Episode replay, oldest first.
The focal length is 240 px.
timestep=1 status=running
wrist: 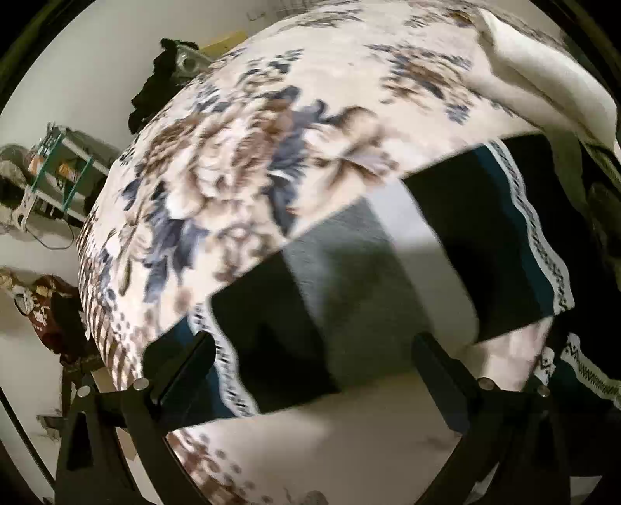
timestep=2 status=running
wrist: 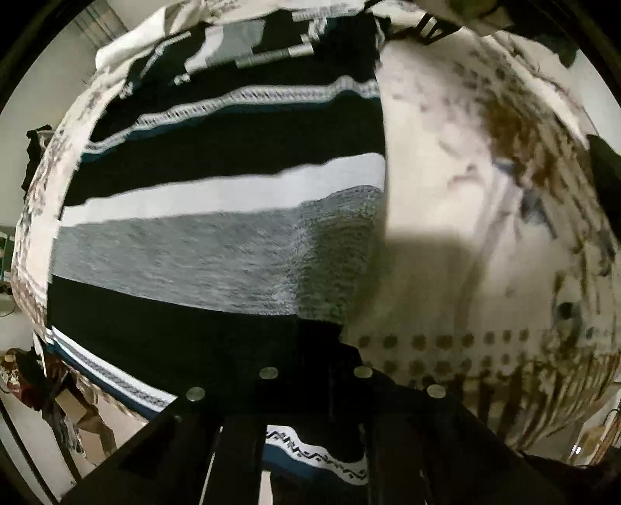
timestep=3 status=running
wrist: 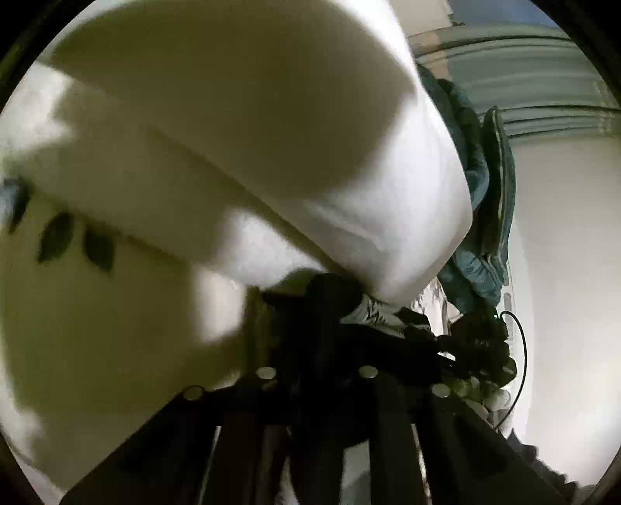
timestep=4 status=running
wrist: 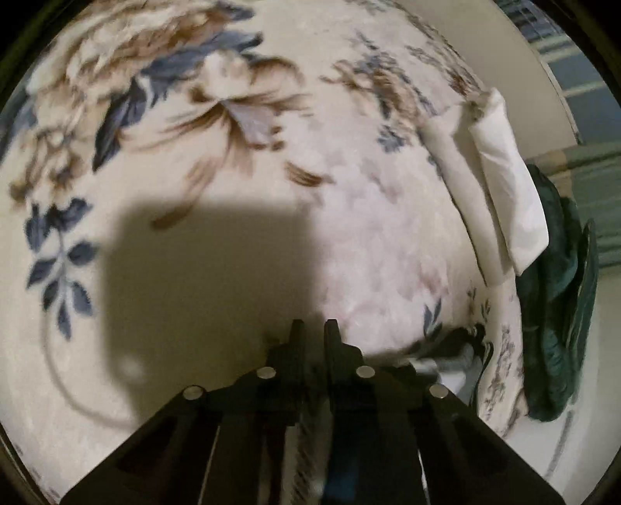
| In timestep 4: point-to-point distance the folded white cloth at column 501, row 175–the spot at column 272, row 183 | 23.9 centimeters |
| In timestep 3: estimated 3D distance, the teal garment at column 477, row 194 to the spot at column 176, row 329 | 43.3 centimeters |
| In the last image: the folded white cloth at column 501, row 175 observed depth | 18.1 centimeters |
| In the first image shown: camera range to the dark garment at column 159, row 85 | 68.7 centimeters |
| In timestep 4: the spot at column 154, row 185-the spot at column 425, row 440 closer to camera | The spot at column 425, row 440 |
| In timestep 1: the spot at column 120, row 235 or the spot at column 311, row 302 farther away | The spot at column 120, row 235 |
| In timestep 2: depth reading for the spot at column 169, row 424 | 5.4 centimeters |
